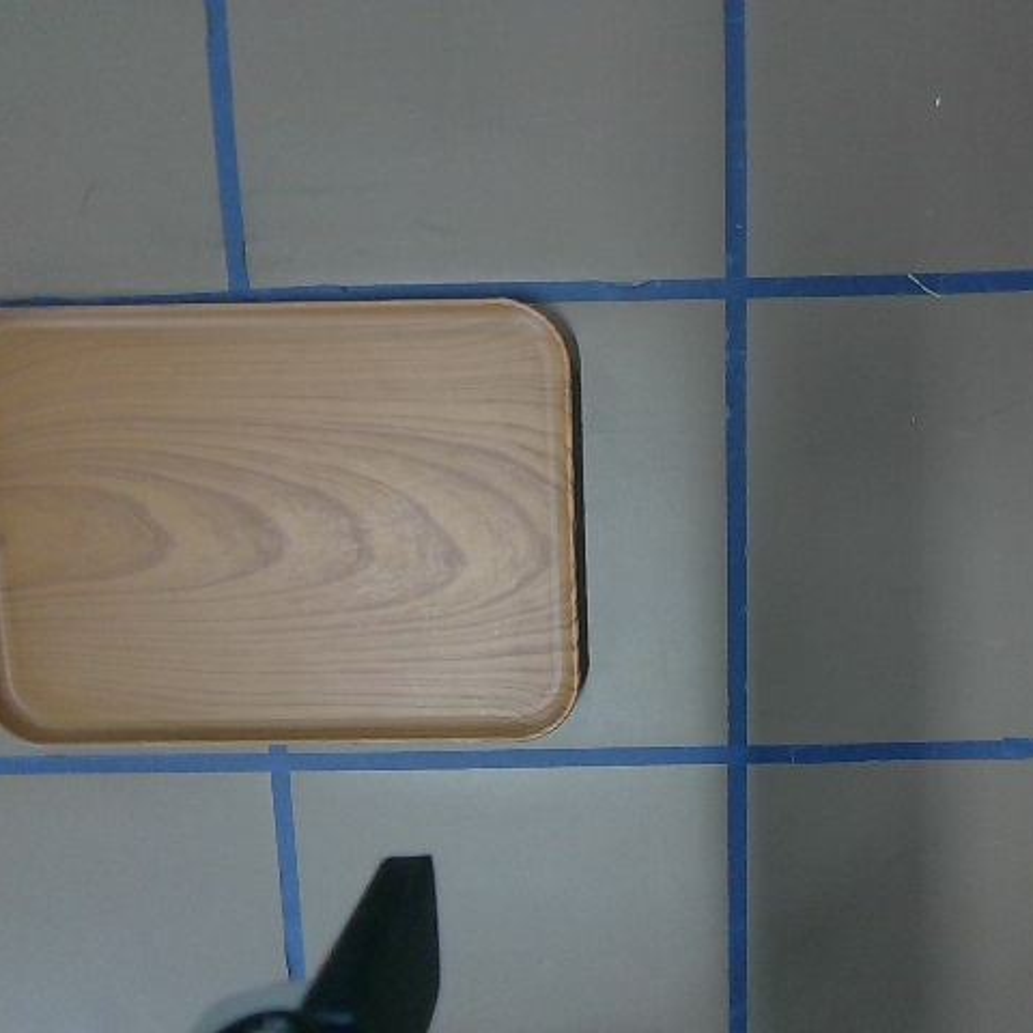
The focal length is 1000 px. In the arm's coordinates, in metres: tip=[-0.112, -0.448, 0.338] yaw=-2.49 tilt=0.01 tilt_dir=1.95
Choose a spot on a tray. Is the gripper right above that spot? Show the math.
Tray: at (259, 521)
Spot straight below the gripper: (686, 550)
Error right in the picture ≈ -0.216 m
Error up in the picture ≈ 0.020 m
Picture right, in the arm's axes = (cos(yaw), sin(yaw)) = (cos(-2.49), sin(-2.49)) = (-0.795, -0.606)
Picture up, in the arm's axes = (-sin(yaw), cos(yaw)) = (0.606, -0.795)
Move = error right × picture right + error up × picture up = -0.216 × (-0.795, -0.606) + 0.020 × (0.606, -0.795) = (0.184, 0.115) m
Goal = tip + move = (-0.112, -0.448) + (0.184, 0.115) = (0.072, -0.333) m
Length of the move = √(0.184² + 0.115²) = 0.217 m
Lined up (within 0.02 m)? 0.217 ≥ 0.02, so no
